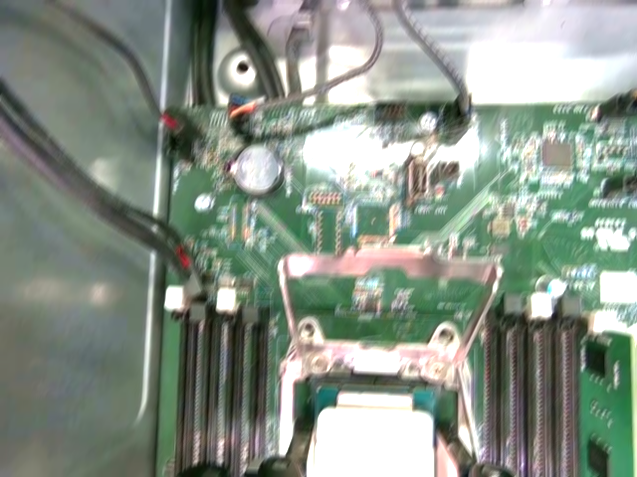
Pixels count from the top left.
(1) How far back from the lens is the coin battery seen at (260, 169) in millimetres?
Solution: 164 mm
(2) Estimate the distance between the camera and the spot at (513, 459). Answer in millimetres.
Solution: 150 mm
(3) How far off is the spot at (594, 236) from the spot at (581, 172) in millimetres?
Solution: 27 mm
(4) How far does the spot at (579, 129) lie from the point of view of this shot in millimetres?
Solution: 160 mm
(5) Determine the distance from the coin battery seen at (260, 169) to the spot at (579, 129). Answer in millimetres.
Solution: 132 mm
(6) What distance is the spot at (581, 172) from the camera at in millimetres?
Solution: 159 mm
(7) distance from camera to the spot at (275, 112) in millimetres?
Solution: 173 mm
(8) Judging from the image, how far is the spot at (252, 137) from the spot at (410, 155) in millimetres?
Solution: 68 mm
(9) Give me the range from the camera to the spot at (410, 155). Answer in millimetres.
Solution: 161 mm
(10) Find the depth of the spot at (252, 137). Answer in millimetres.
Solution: 172 mm
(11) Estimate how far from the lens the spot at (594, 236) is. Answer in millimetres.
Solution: 156 mm
